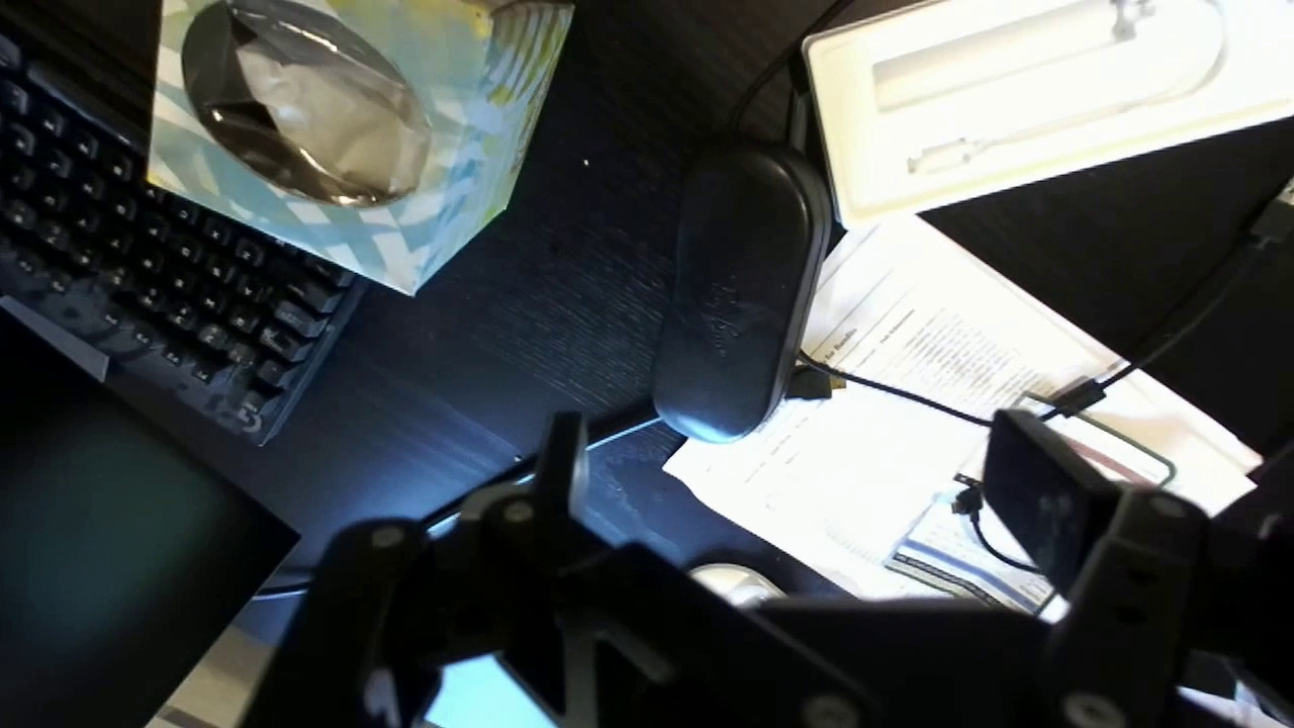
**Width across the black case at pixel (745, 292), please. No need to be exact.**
7 centimetres

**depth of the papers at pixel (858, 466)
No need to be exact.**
48 centimetres

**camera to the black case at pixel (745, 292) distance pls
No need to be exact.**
38 centimetres

